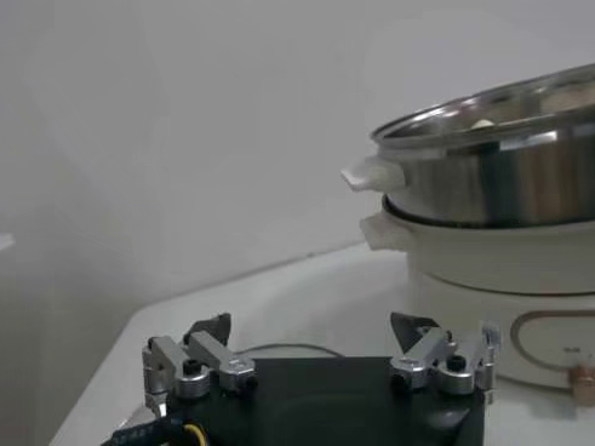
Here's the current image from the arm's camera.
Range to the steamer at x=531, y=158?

25.1 centimeters

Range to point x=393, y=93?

67.8 centimeters

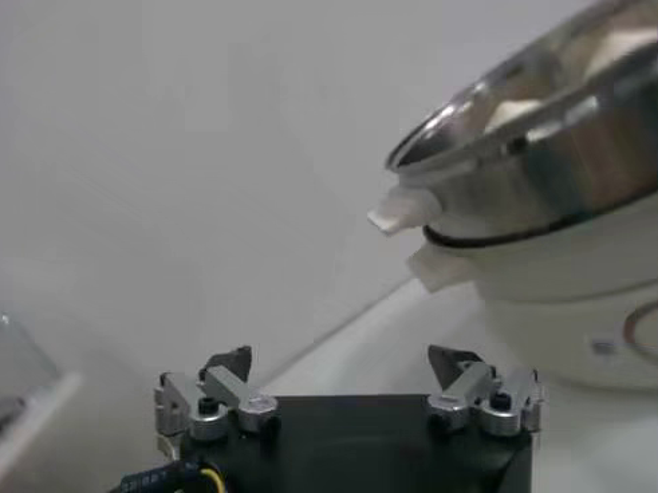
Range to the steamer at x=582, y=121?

22.7 centimeters

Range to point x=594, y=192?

24.1 centimeters

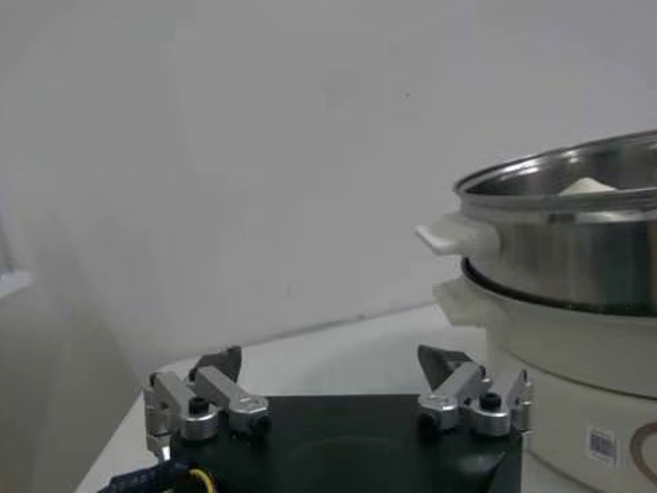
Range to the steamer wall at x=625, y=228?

24.0 centimeters

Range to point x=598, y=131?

67.4 centimeters

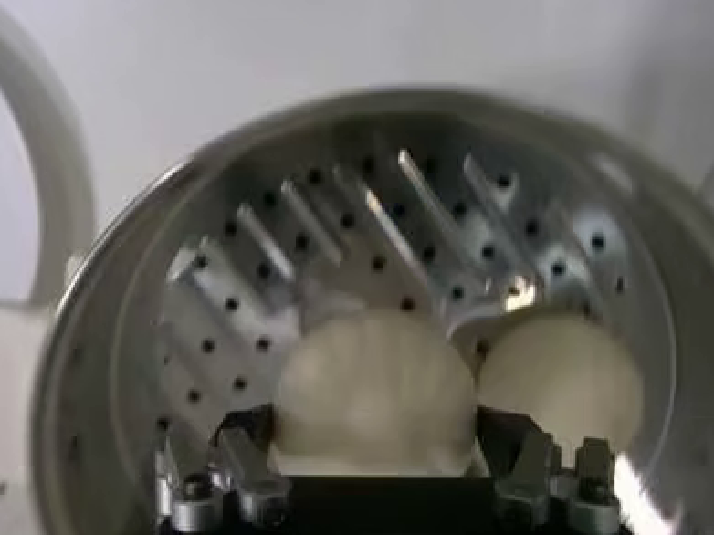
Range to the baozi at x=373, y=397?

21.8 centimeters

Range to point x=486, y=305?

29.8 centimeters

